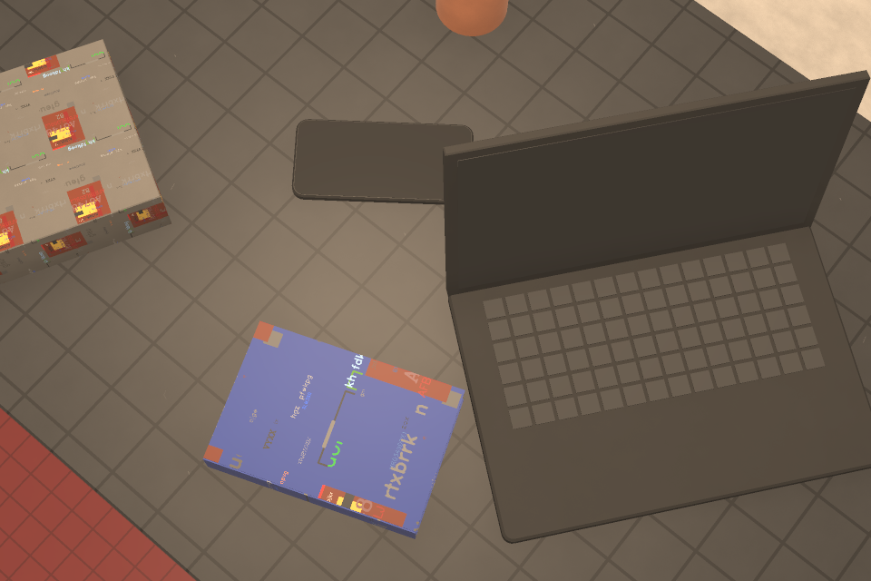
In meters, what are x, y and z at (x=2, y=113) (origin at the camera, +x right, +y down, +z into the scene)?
(-0.360, -0.147, 1.092)

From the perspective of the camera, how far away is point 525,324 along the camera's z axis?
1.08m

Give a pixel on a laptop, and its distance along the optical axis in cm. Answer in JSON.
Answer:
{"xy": [654, 307], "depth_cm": 109.2}

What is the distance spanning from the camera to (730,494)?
1.04 metres

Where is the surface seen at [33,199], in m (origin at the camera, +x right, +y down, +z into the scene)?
(-0.326, -0.074, 1.066)

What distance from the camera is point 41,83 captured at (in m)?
1.10

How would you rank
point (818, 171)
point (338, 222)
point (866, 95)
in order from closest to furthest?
point (818, 171)
point (338, 222)
point (866, 95)

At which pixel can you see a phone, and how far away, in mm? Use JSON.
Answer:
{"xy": [373, 161], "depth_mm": 1138}

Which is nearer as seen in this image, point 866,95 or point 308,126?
point 308,126

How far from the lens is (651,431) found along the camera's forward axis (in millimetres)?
1057

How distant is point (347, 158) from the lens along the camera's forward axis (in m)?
1.14

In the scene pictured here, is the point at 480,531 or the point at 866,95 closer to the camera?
the point at 480,531

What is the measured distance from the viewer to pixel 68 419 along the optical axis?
106.2 centimetres

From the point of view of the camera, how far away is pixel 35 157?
1.08m

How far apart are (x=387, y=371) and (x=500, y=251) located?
131 millimetres

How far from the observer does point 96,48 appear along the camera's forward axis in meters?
1.11

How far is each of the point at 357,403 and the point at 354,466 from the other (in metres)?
0.05

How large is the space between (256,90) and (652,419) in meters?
0.45

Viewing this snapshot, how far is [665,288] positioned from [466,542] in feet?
0.88
